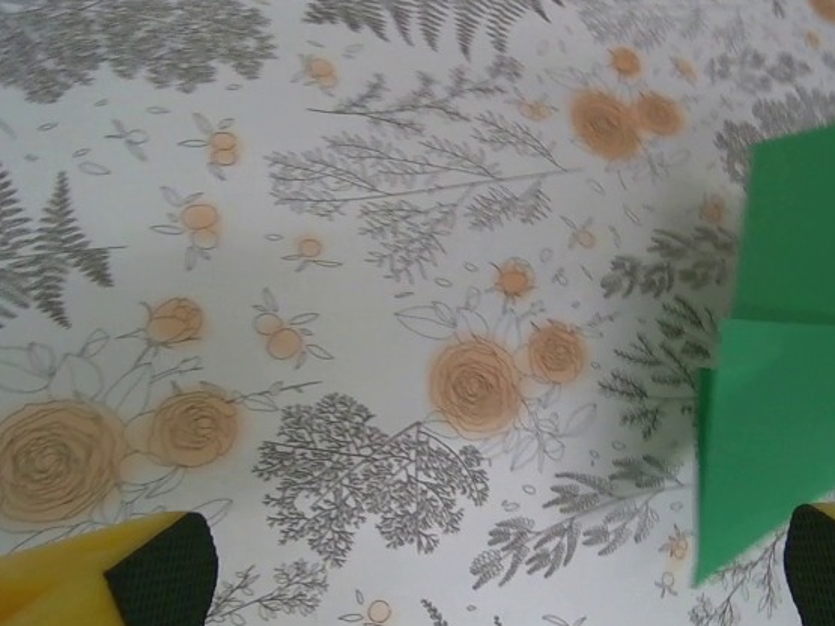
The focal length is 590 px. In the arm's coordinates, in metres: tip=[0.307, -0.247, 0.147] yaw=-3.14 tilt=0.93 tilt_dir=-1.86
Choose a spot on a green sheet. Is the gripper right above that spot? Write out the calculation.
Green sheet: pixel (831, 370)
Where the gripper would land: (362, 561)
Gap right in the image ≈ 0.134 m
Gap up in the image ≈ 0.056 m
Image right, in the arm's axes = (cos(yaw), sin(yaw)) = (cos(-3.14), sin(-3.14)) = (-1.000, -0.002)
Image up, in the arm's axes = (-sin(yaw), cos(yaw)) = (0.002, -1.000)
Move = gap right × image right + gap up × image up = 0.134 × (-1.000, -0.002) + 0.056 × (0.002, -1.000) = (-0.134, -0.056) m
New position = tip + move = (0.307, -0.247) + (-0.134, -0.056) = (0.173, -0.303) m
Distance to move = √((-0.134)² + (-0.056)²) = 0.145 m
Lined up (within 0.02 m)? 0.145 ≥ 0.02, so no
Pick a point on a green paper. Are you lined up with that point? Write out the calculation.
Green paper: pixel (807, 402)
Where the gripper would land: (362, 561)
Gap right in the image ≈ 0.129 m
Gap up in the image ≈ 0.047 m
Image right, in the arm's axes = (cos(yaw), sin(yaw)) = (cos(-3.14), sin(-3.14)) = (-1.000, -0.002)
Image up, in the arm's axes = (-sin(yaw), cos(yaw)) = (0.002, -1.000)
Move = gap right × image right + gap up × image up = 0.129 × (-1.000, -0.002) + 0.047 × (0.002, -1.000) = (-0.129, -0.047) m
New position = tip + move = (0.307, -0.247) + (-0.129, -0.047) = (0.178, -0.294) m
Distance to move = √((-0.129)² + (-0.047)²) = 0.137 m
Lined up (within 0.02 m)? 0.137 ≥ 0.02, so no
